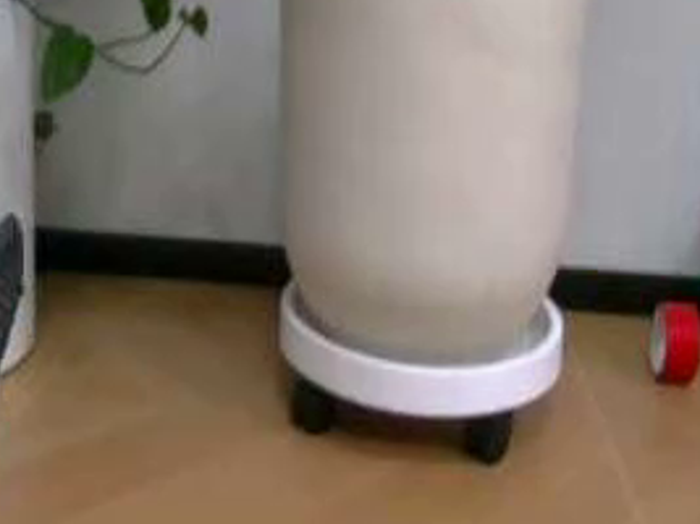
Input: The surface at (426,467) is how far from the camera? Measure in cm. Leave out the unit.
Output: 108.4
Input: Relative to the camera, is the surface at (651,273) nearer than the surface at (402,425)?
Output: nope
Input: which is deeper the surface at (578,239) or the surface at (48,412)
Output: surface at (578,239)
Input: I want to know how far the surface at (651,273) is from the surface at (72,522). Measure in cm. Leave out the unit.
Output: 105.6
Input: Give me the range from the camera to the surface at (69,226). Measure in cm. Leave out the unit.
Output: 160.8
